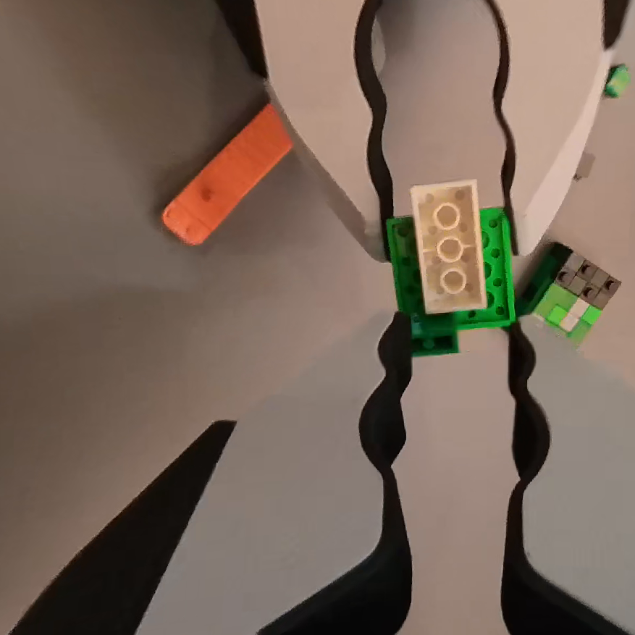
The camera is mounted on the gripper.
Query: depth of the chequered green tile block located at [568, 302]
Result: about 24.7 cm
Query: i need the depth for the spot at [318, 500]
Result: about 8.0 cm
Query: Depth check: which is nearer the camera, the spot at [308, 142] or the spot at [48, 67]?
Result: the spot at [308, 142]
